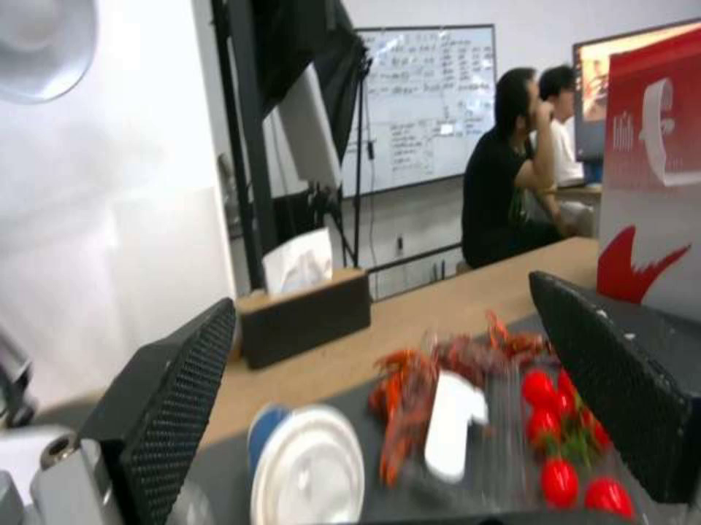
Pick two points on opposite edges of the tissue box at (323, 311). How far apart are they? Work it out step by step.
Actual span ≈ 22.3 cm
Opposite edges: (241, 335), (369, 298)
Span in pixels = √((369 - 241)² + (335 - 298)²) = 133 px
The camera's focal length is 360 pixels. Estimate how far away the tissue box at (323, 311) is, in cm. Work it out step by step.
Depth = focal length · actual span / span in pixels = 360 · 22.3 / 133 = 60.4 cm
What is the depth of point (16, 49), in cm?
30.0
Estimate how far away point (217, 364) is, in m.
0.107
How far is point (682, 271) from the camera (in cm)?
48.3
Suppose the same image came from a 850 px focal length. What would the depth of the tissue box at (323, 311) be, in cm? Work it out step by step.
Depth = focal length · actual span / span in pixels = 850 · 22.3 / 133 = 142.5 cm
